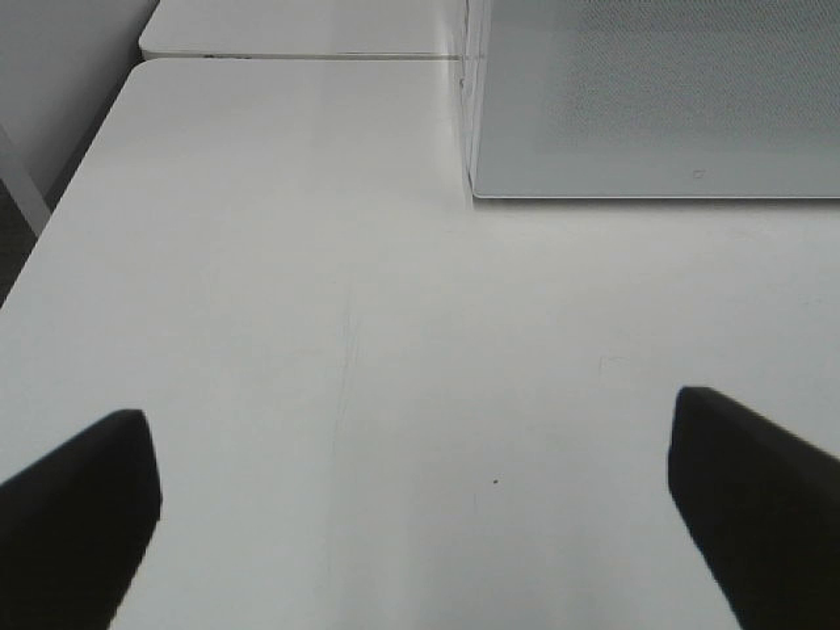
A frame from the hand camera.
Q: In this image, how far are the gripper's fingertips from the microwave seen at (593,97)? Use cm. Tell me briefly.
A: 38.0 cm away.
